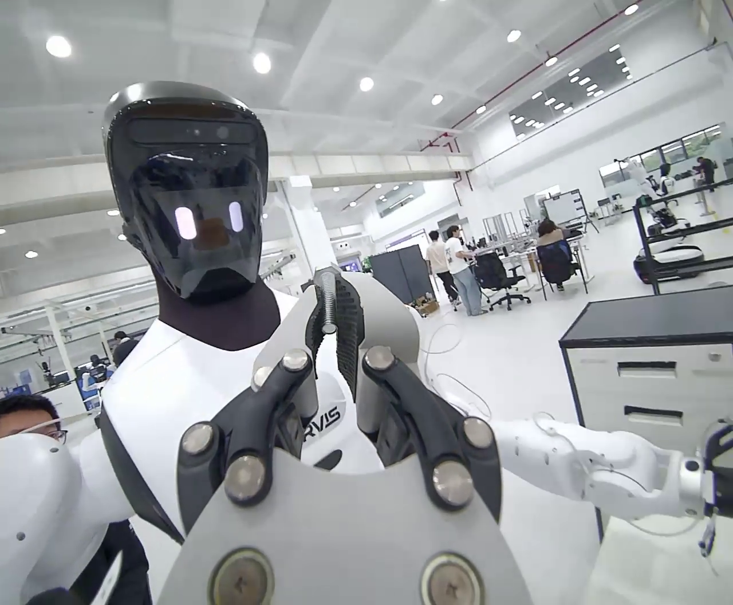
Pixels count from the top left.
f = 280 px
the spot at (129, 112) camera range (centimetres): 21.9
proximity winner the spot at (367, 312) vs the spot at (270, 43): spot at (367, 312)
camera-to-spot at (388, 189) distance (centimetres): 684.5
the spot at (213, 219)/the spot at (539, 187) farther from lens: spot at (539, 187)
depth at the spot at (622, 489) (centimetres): 29.8
